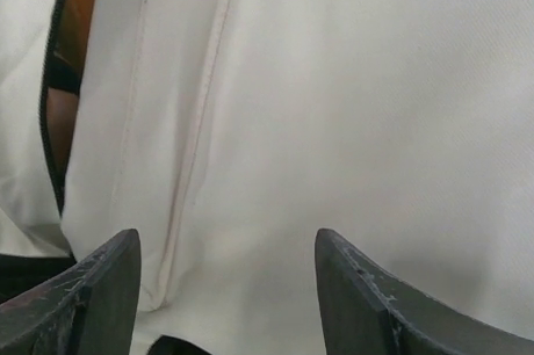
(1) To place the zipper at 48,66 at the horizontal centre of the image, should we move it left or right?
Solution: Right
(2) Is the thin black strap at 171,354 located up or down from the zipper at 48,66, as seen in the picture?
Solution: Down
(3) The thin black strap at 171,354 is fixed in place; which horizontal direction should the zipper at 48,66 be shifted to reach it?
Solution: Right
